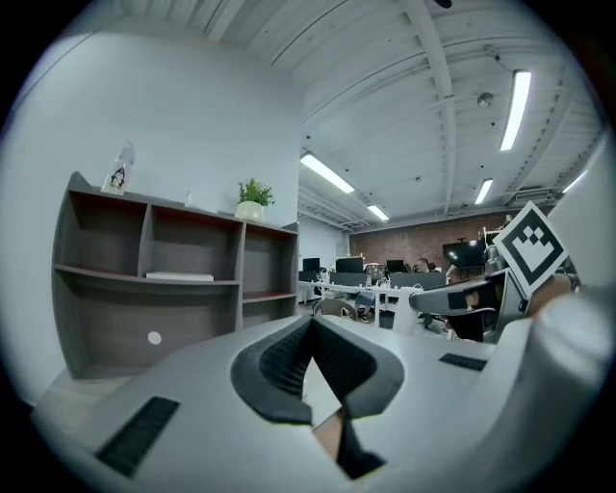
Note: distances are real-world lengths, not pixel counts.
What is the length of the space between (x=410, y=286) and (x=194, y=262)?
2376 mm

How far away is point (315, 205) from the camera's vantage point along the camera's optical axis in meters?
3.923

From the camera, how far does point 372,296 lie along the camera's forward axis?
8.876ft

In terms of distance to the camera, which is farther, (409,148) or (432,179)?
(432,179)

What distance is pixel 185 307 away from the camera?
40.0cm

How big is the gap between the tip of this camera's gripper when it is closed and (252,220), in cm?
46.6

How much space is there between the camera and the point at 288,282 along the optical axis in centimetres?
66.0

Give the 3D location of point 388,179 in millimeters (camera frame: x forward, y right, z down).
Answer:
(2565, 1645, -1336)

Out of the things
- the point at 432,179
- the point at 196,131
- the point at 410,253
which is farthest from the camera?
the point at 410,253

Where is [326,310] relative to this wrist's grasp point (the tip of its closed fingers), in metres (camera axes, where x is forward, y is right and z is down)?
(1.644, 0.244, 0.780)

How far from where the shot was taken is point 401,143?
5.417 feet

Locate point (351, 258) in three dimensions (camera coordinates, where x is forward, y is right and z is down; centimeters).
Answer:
(261.9, 83.1, 24.3)

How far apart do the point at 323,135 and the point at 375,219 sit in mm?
3636

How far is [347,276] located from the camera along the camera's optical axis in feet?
8.454

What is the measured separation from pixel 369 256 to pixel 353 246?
75.7 centimetres

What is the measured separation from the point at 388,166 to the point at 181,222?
2.903 m

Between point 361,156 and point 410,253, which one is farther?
point 410,253

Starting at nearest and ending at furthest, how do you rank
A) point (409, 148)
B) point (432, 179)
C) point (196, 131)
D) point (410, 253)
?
point (196, 131) → point (409, 148) → point (432, 179) → point (410, 253)

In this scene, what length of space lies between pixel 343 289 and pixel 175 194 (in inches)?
105.42

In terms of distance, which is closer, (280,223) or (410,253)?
(280,223)

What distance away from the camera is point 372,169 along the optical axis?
234.7 centimetres

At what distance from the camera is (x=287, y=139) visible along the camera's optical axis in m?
0.817

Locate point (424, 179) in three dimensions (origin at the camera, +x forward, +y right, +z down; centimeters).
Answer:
(235.6, 243.2, -136.3)

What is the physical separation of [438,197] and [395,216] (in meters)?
1.560

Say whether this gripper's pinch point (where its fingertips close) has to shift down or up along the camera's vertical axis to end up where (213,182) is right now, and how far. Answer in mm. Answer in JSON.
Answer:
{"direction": "up", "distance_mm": 312}

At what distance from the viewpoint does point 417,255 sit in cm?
396.6

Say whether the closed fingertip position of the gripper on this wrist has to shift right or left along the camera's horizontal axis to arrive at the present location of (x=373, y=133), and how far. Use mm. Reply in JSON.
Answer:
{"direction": "right", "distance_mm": 897}
